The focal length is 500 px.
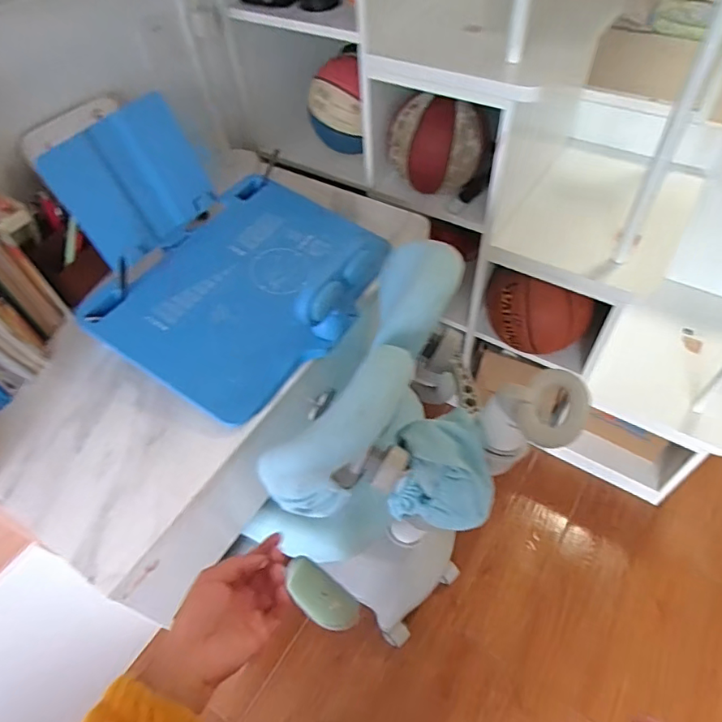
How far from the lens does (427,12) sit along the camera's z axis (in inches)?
38.66

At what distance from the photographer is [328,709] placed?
3.749 ft

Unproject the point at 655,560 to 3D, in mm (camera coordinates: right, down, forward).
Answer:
(736, 501, 1259)

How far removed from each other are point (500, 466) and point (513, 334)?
466mm

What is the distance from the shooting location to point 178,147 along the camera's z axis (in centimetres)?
84.8

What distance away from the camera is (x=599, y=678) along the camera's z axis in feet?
3.65

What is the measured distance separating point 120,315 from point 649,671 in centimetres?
130.4

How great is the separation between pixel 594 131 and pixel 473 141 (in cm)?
47.2

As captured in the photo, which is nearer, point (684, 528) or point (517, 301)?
point (517, 301)

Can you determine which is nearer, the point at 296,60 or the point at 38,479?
the point at 38,479

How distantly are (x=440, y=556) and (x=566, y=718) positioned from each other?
41.1 cm

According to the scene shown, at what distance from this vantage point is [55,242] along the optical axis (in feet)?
2.87

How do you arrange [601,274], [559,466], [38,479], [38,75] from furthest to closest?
[559,466] > [601,274] > [38,75] > [38,479]

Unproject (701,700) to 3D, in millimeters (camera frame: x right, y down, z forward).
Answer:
(720, 718, 1064)

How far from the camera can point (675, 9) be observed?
2083mm

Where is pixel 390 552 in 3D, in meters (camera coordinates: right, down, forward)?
(0.069, 0.449, 1.177)

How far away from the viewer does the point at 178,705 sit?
34.3 centimetres

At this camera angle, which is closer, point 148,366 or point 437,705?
point 148,366

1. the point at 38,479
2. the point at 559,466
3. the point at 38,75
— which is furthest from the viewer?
the point at 559,466

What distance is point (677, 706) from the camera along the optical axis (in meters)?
1.06

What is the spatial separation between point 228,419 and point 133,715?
1.414 feet

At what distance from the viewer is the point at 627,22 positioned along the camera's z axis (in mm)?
2202

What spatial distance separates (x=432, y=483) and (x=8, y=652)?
2.499 feet
